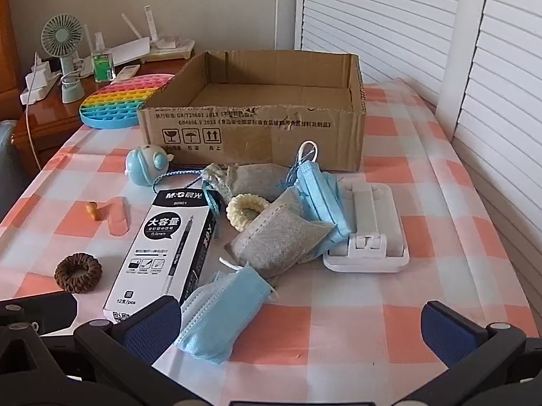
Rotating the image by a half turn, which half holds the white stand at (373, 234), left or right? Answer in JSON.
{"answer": "left"}
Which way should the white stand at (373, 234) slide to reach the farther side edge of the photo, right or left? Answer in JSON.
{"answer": "left"}
